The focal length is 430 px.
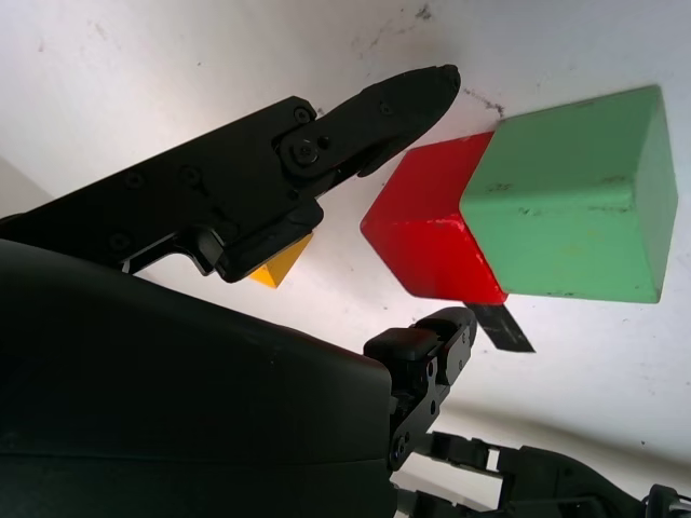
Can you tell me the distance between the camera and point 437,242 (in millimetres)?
150

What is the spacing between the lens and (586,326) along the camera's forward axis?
22.9cm

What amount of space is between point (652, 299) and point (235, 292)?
463mm

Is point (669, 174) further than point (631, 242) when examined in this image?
Yes

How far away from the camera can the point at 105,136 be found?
35.0 centimetres

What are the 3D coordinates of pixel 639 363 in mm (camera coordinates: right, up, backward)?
(157, -57, -231)

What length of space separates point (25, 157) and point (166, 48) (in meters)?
0.431

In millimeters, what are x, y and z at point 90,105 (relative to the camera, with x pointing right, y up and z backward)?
(-201, 118, -320)

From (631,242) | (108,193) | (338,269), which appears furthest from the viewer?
(338,269)

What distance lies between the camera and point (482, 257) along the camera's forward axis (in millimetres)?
147

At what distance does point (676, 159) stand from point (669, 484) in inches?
12.29

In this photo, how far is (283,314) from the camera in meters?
0.495

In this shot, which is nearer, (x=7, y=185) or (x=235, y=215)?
(x=235, y=215)

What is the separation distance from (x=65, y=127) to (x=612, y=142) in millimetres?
432

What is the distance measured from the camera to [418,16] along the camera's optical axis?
0.470 ft

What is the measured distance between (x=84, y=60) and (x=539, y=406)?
16.28 inches

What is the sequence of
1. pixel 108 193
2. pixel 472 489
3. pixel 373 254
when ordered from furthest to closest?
pixel 472 489 > pixel 373 254 > pixel 108 193

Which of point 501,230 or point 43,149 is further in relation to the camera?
point 43,149

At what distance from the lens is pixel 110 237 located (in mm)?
70

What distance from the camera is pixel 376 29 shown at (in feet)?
0.508

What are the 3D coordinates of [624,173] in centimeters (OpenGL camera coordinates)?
(6.7, 2.2, -10.5)

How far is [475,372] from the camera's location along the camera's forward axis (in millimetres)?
352

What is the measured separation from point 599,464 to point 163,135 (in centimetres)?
44.5
